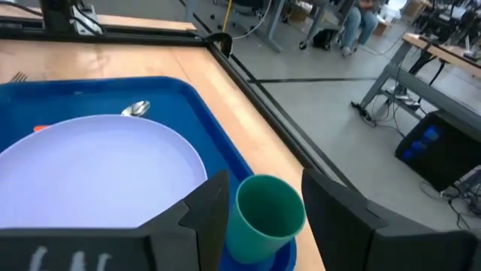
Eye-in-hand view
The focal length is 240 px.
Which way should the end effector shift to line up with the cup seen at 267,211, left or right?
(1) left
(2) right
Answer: (2) right
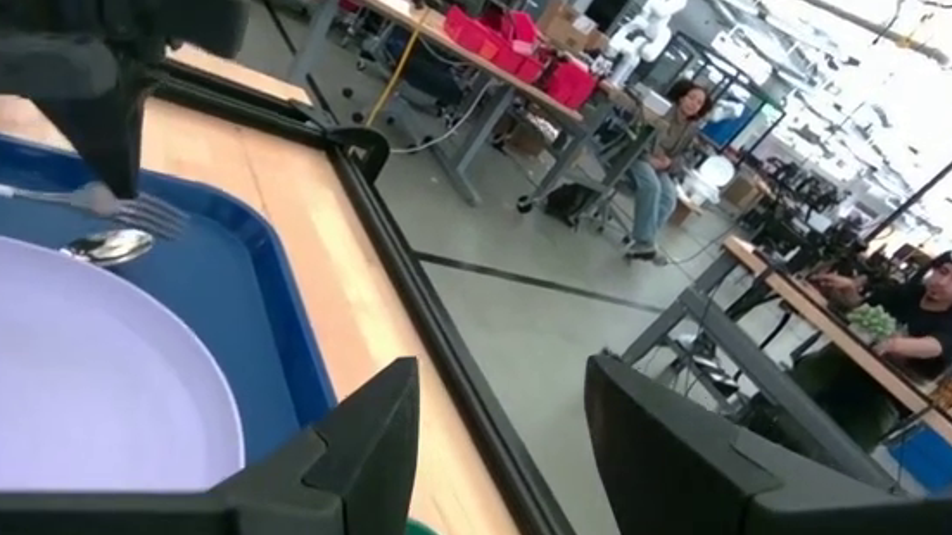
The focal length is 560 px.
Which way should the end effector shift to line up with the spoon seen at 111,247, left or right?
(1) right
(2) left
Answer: (2) left
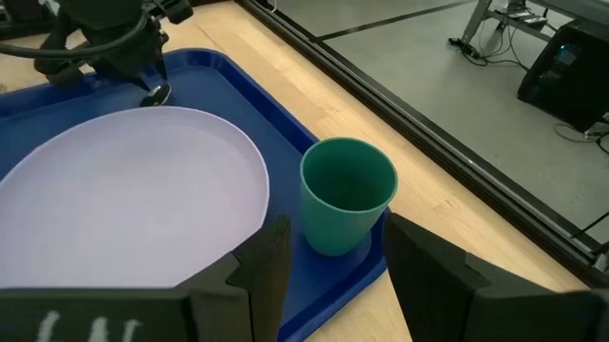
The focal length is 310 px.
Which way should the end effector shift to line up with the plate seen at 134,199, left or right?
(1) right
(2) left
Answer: (2) left
